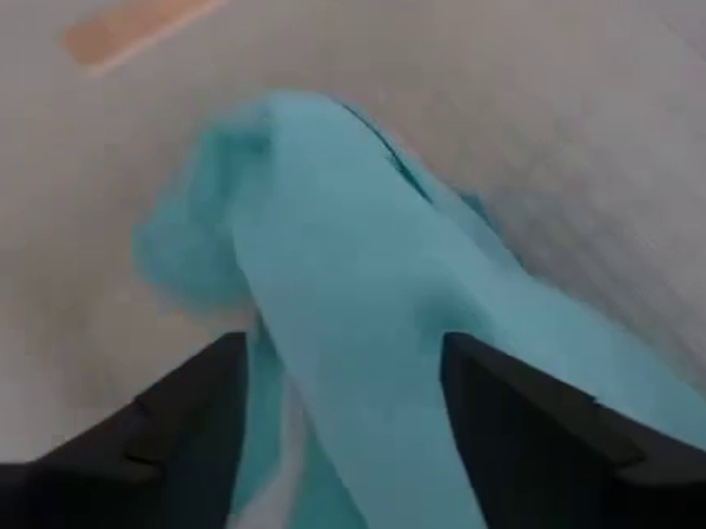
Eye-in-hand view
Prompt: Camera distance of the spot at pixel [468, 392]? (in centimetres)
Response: approx. 9.4 cm

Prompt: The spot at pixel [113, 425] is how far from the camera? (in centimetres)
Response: approx. 6.3 cm

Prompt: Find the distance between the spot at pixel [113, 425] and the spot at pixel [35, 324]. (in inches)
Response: approx. 8.5 in

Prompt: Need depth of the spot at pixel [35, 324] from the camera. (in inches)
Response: approx. 9.5 in

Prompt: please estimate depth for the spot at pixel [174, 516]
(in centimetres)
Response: approx. 6.0 cm

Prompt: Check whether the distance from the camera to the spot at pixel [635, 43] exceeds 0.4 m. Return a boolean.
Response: false

